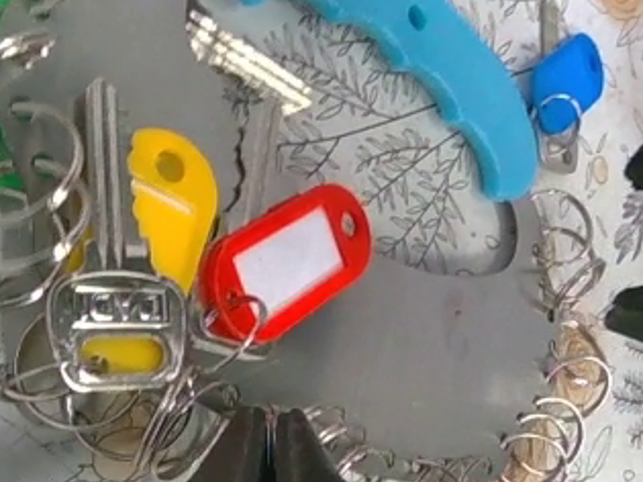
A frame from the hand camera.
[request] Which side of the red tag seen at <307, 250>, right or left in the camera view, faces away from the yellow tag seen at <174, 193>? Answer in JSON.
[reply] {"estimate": "right"}
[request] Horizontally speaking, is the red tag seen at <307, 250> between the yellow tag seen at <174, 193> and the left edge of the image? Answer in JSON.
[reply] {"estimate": "no"}
